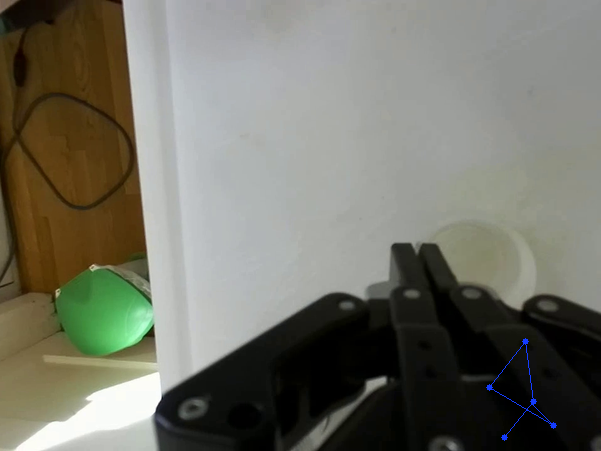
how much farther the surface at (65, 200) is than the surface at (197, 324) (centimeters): 126.9
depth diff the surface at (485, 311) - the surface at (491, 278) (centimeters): -7.2
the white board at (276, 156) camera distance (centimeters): 20.8
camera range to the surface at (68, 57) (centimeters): 138.5
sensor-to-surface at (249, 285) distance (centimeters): 22.6
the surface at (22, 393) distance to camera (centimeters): 122.0
